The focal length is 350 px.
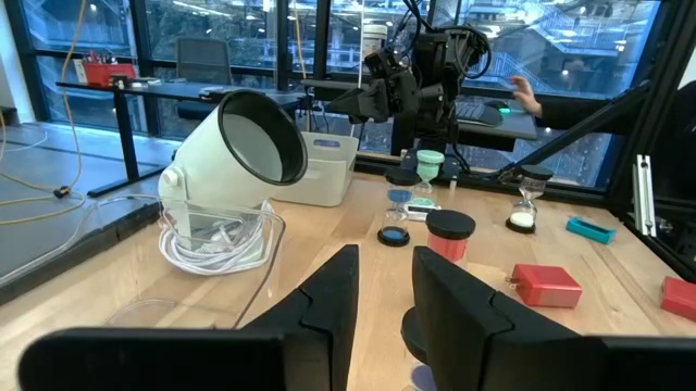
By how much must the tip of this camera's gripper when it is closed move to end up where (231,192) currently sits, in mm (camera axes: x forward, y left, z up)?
(246, 131, 25)

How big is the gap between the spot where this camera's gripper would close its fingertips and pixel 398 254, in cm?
36.2

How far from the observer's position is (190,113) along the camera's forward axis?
2995 mm

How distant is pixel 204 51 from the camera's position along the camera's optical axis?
335.2cm

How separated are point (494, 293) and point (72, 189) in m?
3.448

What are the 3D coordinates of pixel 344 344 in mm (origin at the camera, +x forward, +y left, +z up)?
(73, 1, -30)

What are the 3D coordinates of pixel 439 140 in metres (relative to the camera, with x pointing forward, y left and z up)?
(0.713, -0.180, 0.118)

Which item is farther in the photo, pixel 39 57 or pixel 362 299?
pixel 39 57

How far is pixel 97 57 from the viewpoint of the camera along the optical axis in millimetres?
2298

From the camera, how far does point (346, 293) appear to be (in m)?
0.073

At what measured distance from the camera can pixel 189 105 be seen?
9.866 feet

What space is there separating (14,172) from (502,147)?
3.828 metres

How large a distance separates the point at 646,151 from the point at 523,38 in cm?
236.0

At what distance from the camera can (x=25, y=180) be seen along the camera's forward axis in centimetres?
281.0

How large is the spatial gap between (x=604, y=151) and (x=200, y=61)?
3.497 metres

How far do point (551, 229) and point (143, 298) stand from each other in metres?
0.584

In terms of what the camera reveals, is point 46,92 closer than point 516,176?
No

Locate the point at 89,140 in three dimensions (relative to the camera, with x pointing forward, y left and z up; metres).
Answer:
(3.599, 2.699, 0.604)

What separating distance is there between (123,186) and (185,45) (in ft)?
4.758

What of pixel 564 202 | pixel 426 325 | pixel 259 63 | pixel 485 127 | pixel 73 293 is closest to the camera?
pixel 426 325

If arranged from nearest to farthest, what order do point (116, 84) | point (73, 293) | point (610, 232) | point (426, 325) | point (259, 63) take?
point (426, 325), point (73, 293), point (610, 232), point (116, 84), point (259, 63)

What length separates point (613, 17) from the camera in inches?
97.97

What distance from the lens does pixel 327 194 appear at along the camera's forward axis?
0.581m

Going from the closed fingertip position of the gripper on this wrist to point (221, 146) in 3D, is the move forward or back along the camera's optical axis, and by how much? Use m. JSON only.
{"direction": "forward", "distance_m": 0.211}

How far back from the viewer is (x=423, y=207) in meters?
0.587

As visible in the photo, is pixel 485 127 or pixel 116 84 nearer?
pixel 485 127

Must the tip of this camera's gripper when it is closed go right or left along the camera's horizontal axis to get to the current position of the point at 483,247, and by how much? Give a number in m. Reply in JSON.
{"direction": "right", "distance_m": 0.178}
